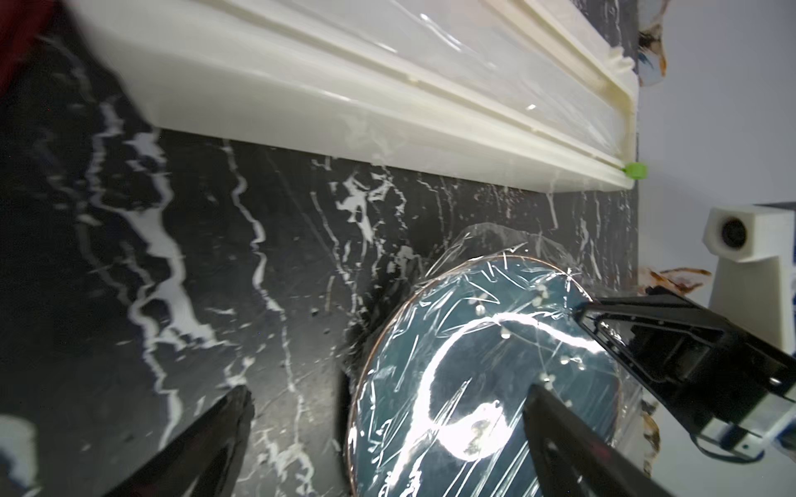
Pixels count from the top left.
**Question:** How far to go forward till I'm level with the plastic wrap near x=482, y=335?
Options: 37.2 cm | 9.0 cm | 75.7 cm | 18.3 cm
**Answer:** 9.0 cm

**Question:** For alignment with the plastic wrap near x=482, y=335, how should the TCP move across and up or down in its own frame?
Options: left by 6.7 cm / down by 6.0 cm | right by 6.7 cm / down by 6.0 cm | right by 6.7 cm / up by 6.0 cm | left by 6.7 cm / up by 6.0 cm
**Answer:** right by 6.7 cm / down by 6.0 cm

